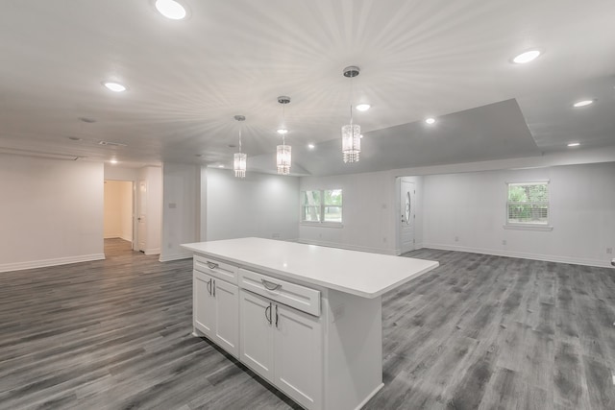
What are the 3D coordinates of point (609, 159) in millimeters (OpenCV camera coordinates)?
(5522, -825, 4910)

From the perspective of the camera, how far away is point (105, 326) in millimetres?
3059

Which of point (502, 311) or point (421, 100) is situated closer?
point (421, 100)

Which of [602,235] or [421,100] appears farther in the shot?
[602,235]

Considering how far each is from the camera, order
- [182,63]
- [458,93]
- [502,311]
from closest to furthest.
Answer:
[182,63] < [458,93] < [502,311]

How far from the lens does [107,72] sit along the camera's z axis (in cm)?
212

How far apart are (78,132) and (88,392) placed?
3.41 m

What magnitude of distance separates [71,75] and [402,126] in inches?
169

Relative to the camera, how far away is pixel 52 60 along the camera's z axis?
1.94 metres

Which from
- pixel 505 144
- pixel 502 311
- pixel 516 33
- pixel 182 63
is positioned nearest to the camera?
pixel 516 33

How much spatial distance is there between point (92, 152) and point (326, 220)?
636cm

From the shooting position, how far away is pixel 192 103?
278 centimetres

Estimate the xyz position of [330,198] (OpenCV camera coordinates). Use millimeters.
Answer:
(757, -225, 9008)

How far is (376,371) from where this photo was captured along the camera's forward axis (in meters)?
2.02

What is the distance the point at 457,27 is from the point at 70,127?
4488 mm

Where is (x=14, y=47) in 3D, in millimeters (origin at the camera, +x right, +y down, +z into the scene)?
(-1922, -1035, 1766)

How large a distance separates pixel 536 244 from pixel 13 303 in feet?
33.2

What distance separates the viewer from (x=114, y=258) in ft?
22.3

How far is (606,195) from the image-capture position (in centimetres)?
576

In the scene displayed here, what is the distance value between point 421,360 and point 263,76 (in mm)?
2837

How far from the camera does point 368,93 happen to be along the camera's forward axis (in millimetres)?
2576

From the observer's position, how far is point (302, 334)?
1.76 m

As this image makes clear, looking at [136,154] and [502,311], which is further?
[136,154]
